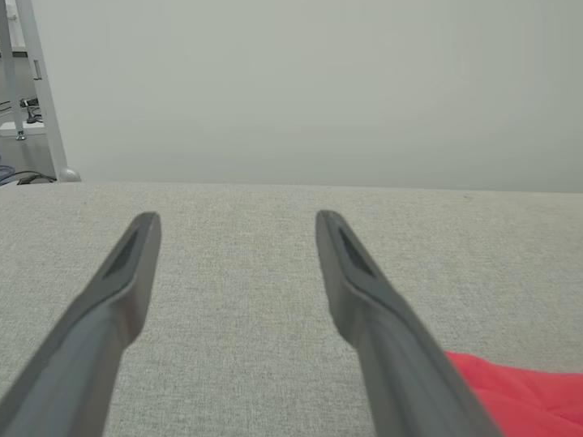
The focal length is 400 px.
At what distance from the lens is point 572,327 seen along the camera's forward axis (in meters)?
0.32

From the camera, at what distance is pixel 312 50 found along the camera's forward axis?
2.031 feet

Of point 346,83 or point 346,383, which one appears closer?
point 346,383

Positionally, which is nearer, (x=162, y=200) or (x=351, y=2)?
(x=162, y=200)

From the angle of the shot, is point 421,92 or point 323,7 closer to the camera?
point 323,7

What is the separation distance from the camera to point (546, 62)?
2.117ft

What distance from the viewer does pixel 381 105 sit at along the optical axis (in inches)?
26.59

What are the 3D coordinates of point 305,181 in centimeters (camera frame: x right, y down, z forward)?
(2.6, -7.1, 75.5)

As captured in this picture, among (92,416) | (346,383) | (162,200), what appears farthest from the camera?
(162,200)

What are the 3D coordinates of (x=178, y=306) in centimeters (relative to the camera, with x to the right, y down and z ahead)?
(-8.6, 6.7, 29.7)

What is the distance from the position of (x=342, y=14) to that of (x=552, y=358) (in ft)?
1.66

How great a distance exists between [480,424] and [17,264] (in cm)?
37.4

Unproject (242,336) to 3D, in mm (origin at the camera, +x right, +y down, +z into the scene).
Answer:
(-35, 83, 281)

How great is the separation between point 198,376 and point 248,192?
0.26 m

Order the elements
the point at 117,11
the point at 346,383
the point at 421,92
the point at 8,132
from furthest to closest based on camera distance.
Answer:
the point at 8,132 > the point at 421,92 > the point at 117,11 > the point at 346,383

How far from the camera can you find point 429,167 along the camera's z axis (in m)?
0.74

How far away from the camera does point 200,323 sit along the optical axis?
286 mm

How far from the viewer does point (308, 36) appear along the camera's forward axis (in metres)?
0.61

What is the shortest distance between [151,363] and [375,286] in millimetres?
218

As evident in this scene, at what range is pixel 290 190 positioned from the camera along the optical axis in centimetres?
49.0

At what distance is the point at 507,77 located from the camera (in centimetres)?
65.6

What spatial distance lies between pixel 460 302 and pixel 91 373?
0.32m

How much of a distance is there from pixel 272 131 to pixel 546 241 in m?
0.43
